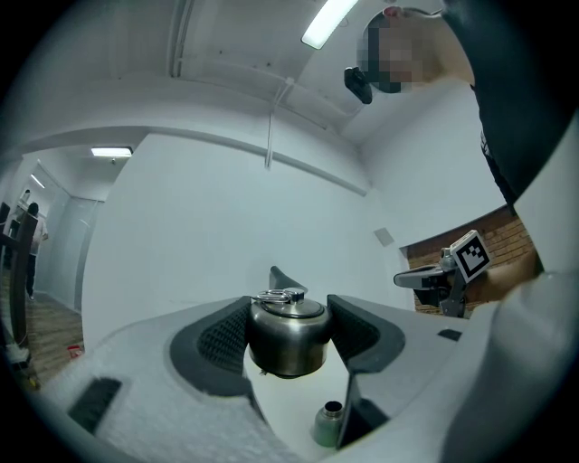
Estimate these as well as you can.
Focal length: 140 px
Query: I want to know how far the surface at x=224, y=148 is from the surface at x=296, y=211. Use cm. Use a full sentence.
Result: The straight-line distance between the surface at x=224, y=148 and the surface at x=296, y=211 is 73.7 centimetres.
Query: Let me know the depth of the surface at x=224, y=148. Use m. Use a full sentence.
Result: Along the camera's viewing axis, the surface at x=224, y=148 is 0.896 metres out.
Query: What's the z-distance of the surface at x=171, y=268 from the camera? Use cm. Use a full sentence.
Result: The camera is separated from the surface at x=171, y=268 by 52.0 centimetres.
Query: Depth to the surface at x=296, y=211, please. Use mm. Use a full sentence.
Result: The z-distance from the camera to the surface at x=296, y=211 is 985 millimetres.
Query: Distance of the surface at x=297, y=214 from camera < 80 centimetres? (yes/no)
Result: no
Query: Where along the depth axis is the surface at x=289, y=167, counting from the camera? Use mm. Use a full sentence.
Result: Measured from the camera, the surface at x=289, y=167 is 1131 millimetres away.
